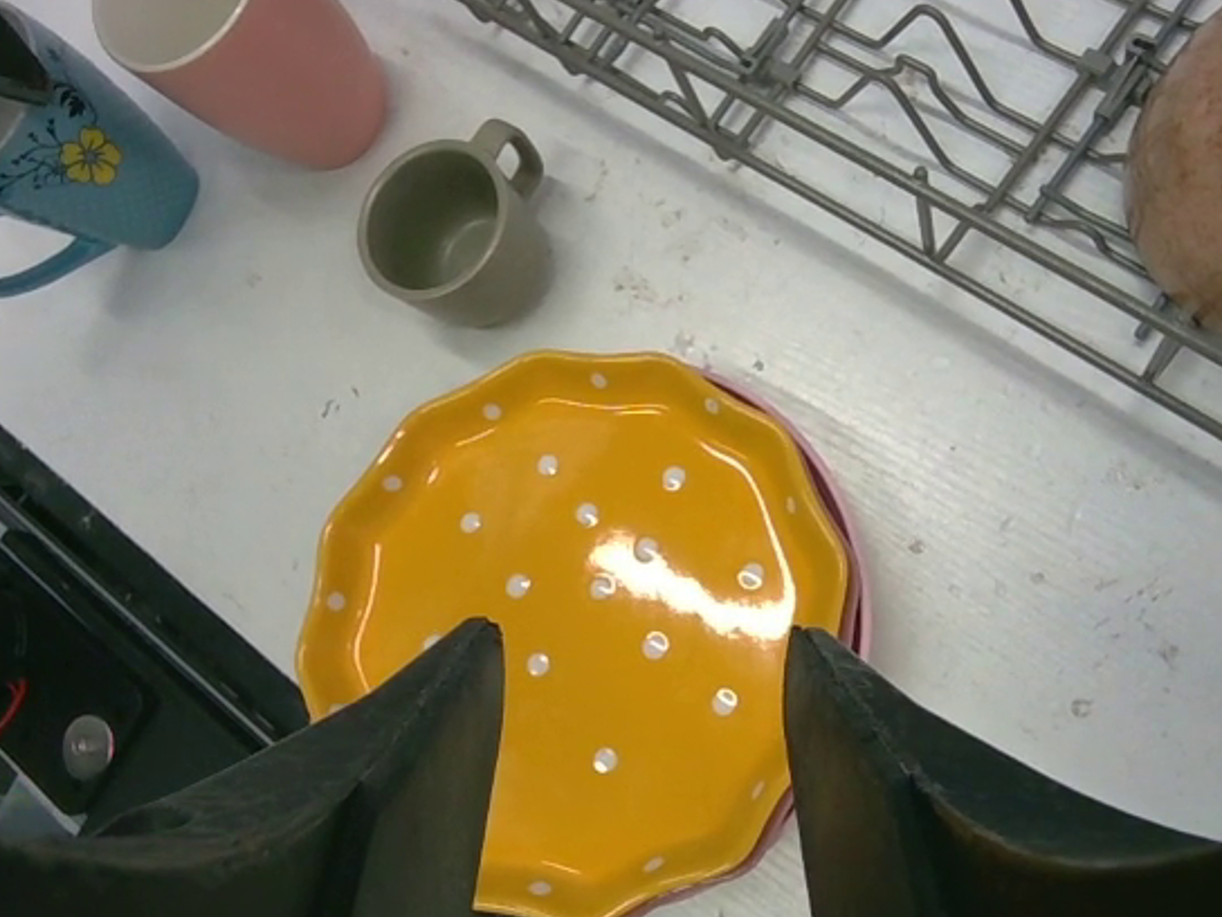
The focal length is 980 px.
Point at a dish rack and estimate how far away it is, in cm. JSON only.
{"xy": [949, 91], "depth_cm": 37.8}
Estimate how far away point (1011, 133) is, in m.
0.37
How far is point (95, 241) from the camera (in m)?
0.47
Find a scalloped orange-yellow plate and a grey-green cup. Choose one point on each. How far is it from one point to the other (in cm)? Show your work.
Scalloped orange-yellow plate: pixel (585, 502), depth ~ 35.2 cm
Grey-green cup: pixel (425, 207), depth ~ 41.1 cm
Difference in the image plane ~ 14.4 cm
Depth difference = 41.1 - 35.2 = 5.9 cm
Total distance = sqrt(difference in the image plane**2 + depth difference**2) = sqrt(14.4**2 + 5.9**2) = 15.6 cm
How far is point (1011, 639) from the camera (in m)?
0.34
